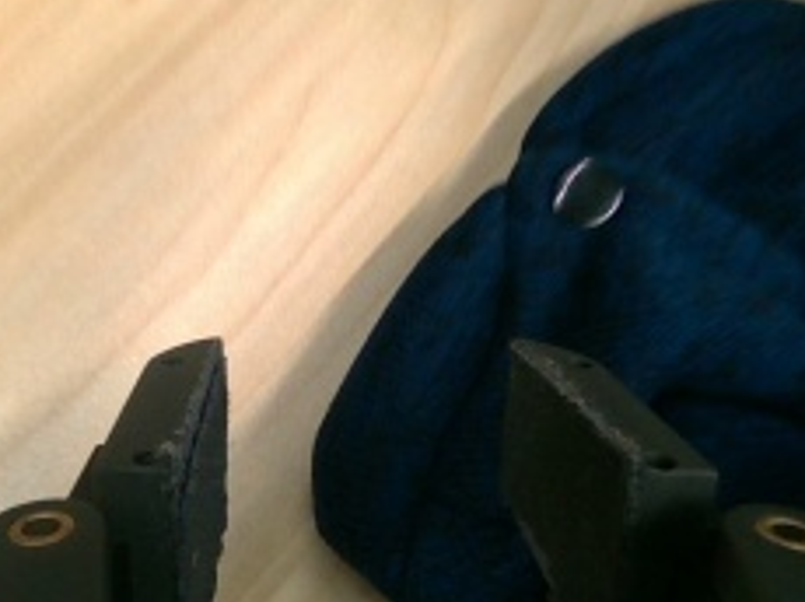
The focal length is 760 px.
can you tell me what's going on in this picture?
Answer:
a black two-jaw gripper is held over a dark blue fabric item with a small round shiny disc on it, lying on a light wooden surface.
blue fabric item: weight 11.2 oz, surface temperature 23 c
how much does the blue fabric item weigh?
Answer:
the blue fabric item weighs 11.2 oz.
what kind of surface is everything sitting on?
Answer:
light wood grain surface
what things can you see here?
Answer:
dark blue fabric item, small round shiny disc, two black gripper jaws
